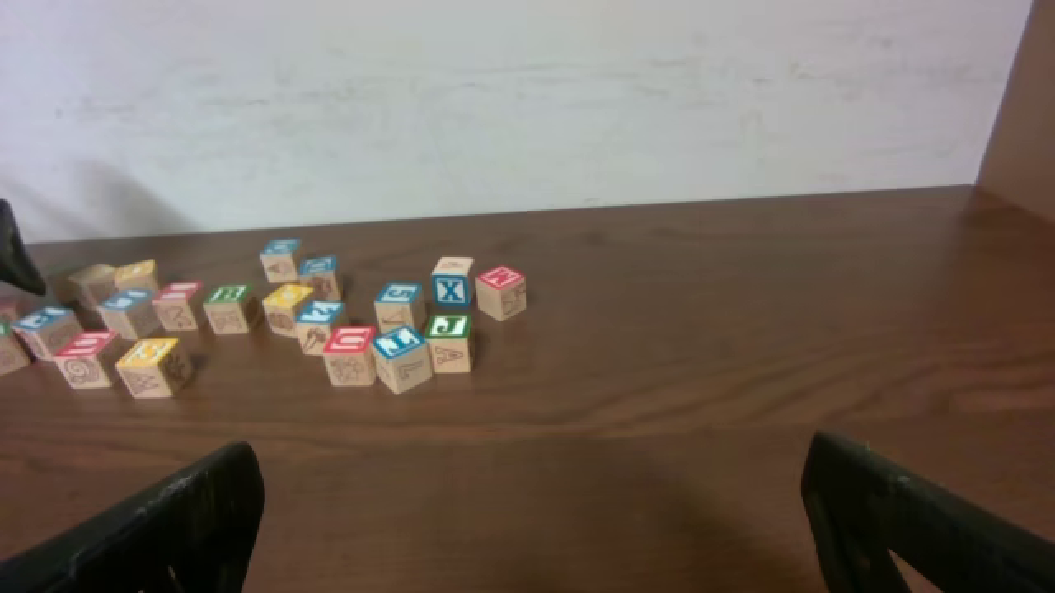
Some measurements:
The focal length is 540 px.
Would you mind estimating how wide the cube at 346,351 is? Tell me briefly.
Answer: Looks like 3.4 centimetres.
